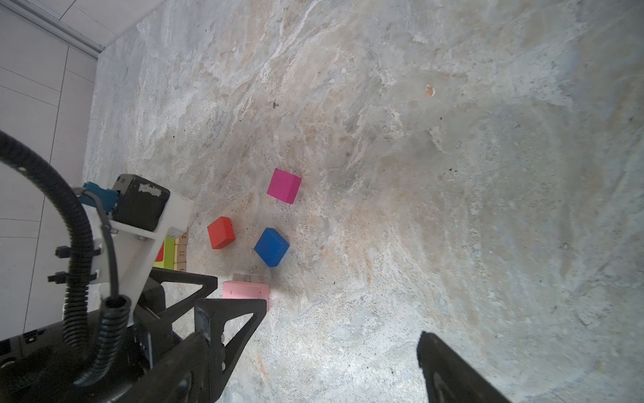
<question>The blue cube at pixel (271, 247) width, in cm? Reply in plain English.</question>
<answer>The physical width of the blue cube at pixel (271, 247) comes out to 3.3 centimeters.</answer>
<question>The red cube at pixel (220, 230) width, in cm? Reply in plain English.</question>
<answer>The physical width of the red cube at pixel (220, 230) comes out to 3.3 centimeters.</answer>
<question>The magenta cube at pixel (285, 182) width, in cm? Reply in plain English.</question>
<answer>The physical width of the magenta cube at pixel (285, 182) comes out to 3.3 centimeters.</answer>
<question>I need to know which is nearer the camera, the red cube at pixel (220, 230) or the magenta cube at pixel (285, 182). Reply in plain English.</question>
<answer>Of the red cube at pixel (220, 230) and the magenta cube at pixel (285, 182), the lower depth value goes to the magenta cube.</answer>
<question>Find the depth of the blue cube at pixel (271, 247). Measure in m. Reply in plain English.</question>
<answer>Relative to the camera, the blue cube at pixel (271, 247) sits at a depth of 0.249 meters.</answer>
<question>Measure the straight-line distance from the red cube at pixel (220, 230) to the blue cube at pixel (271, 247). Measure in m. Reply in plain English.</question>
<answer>Going straight from the red cube at pixel (220, 230) to the blue cube at pixel (271, 247) covers 0.084 meters.</answer>
